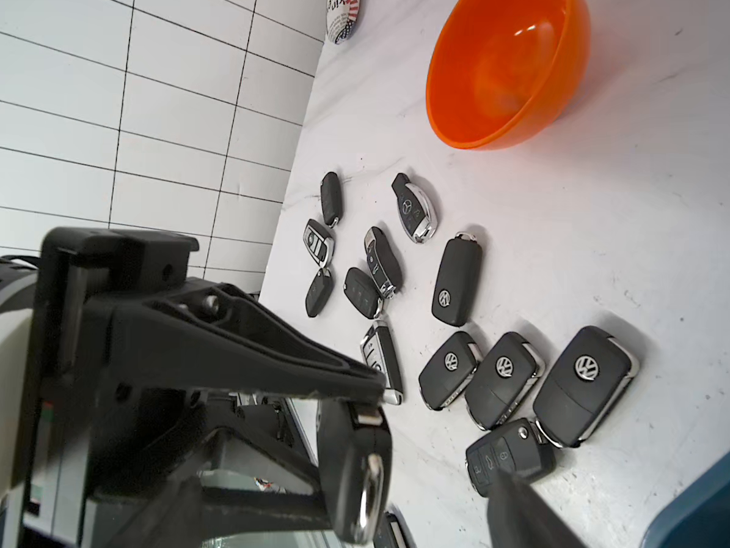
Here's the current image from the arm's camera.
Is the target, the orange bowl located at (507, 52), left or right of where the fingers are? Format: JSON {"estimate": "right"}
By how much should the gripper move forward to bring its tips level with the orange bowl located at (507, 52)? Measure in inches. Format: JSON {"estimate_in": 10.5}
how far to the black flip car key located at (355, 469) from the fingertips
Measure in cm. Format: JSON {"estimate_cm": 1.8}
